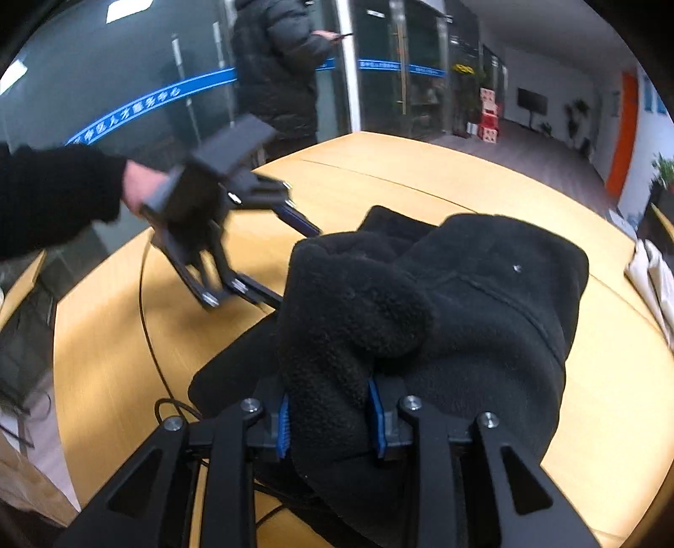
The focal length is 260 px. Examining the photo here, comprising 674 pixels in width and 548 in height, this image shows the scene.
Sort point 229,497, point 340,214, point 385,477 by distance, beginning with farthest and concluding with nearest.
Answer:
point 340,214
point 385,477
point 229,497

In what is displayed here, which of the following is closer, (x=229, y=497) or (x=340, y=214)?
(x=229, y=497)

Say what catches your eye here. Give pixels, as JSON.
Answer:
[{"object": "fleece", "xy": [442, 321]}, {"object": "dark coat", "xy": [282, 68]}, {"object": "table", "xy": [105, 344]}]

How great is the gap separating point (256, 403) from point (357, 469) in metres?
0.051

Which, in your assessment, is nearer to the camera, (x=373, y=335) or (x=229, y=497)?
(x=229, y=497)

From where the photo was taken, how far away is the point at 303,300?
0.315ft

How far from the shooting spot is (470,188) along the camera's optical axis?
1.977ft

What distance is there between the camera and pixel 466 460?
0.064 m

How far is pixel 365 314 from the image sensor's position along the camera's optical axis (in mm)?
91

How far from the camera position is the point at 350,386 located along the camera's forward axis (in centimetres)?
9.1

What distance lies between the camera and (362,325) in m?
0.090

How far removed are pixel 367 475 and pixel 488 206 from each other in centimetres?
65.6

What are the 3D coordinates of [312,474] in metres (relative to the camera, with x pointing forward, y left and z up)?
(0.089, 0.007, -0.079)

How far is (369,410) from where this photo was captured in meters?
0.090

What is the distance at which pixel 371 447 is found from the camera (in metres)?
0.085

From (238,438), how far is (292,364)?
0.036 meters

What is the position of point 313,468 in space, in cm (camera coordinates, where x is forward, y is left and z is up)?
(8.9, 0.6, -7.5)
